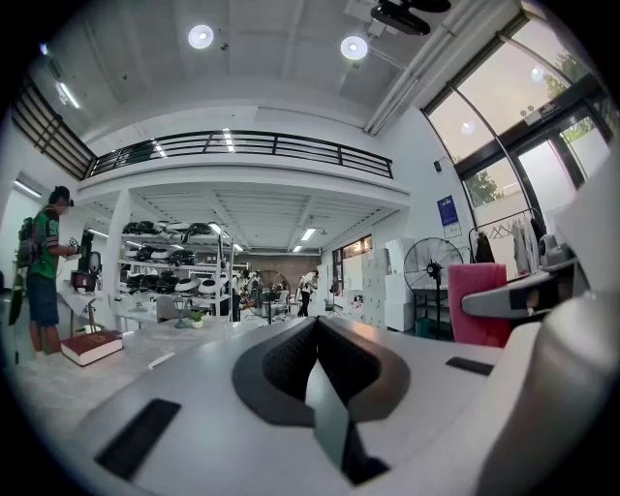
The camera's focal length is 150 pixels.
Input: Where along the depth axis is the spot at pixel <234, 142>, counting from the camera? Answer in a sentence.
Output: The distance from the camera to the spot at pixel <234, 142> is 212 cm.
Input: Tell me how much more distant the spot at pixel <427, 219> is than the spot at pixel <279, 178>. Answer in a sentence.
Output: With the spot at pixel <279, 178> set to zero depth, the spot at pixel <427, 219> sits at 32 cm.
Input: camera distance: the fan @ <434, 264> less than the spot at pixel <368, 121>?
Output: Yes
Input: Estimate the real-world distance between the spot at pixel <279, 178> and the fan @ <434, 264>. Answer in a sentence.
Output: The direct distance between the spot at pixel <279, 178> and the fan @ <434, 264> works out to 241 cm.
Input: Distance from the spot at pixel <250, 126> to the spot at pixel <427, 219>? Answer in a sentence.
Output: The estimated distance from the spot at pixel <250, 126> to the spot at pixel <427, 219> is 404 cm.
Input: What's the depth of the spot at pixel <250, 126> in this frame? Answer in a sentence.
Output: The spot at pixel <250, 126> is at a depth of 240 cm.
Input: In this picture, how far from the camera is the spot at pixel <190, 163>? Answer in a sentence.
Output: Seen from the camera, the spot at pixel <190, 163> lies at a depth of 158 cm.
Input: How long would a straight line from the spot at pixel <234, 142> to the spot at pixel <190, 163> be? Answer in a sentence.
Output: The distance of the spot at pixel <234, 142> from the spot at pixel <190, 163> is about 94 cm.
